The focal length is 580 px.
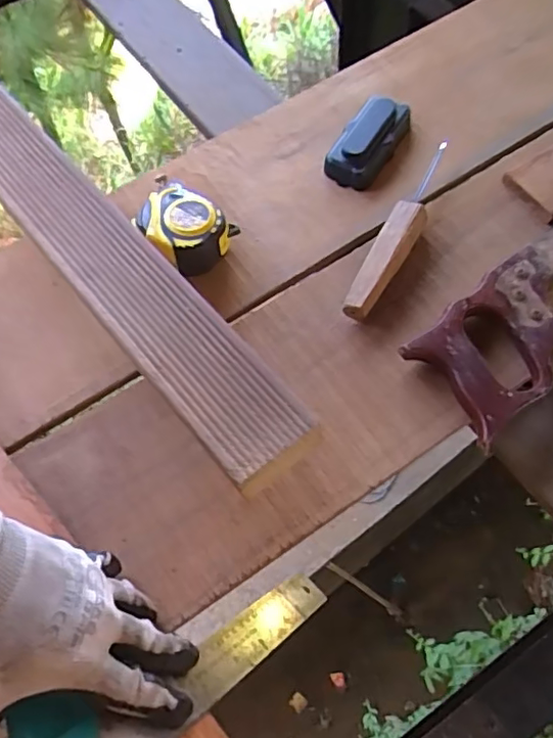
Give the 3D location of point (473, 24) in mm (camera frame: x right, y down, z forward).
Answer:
(234, -408, 707)

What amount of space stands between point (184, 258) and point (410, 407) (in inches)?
8.93

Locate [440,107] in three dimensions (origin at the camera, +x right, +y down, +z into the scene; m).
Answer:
(0.177, -0.281, 0.639)

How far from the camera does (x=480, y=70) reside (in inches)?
25.47

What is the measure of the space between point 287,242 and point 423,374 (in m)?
0.18

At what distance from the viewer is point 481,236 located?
0.54 metres

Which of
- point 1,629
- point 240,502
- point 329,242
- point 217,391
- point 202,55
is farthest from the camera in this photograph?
point 202,55

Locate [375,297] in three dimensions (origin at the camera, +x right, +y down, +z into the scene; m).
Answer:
(0.084, -0.060, 0.496)

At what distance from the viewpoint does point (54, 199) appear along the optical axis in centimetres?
48.2

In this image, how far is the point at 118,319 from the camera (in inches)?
16.80

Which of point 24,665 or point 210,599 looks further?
point 210,599

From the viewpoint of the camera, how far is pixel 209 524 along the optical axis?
434 millimetres

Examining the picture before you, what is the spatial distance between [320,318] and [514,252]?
7.09 inches

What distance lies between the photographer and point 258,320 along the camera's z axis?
519 millimetres

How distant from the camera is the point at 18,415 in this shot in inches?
19.34

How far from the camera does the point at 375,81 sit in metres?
0.65

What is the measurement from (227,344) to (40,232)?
0.18 meters

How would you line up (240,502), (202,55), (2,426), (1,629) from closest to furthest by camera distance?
1. (1,629)
2. (240,502)
3. (2,426)
4. (202,55)

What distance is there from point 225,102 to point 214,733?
0.61 metres

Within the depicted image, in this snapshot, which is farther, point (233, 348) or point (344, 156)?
point (344, 156)

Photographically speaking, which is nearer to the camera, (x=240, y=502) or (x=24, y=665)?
(x=24, y=665)

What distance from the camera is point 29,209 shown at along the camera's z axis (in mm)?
480

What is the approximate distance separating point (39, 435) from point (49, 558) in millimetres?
195
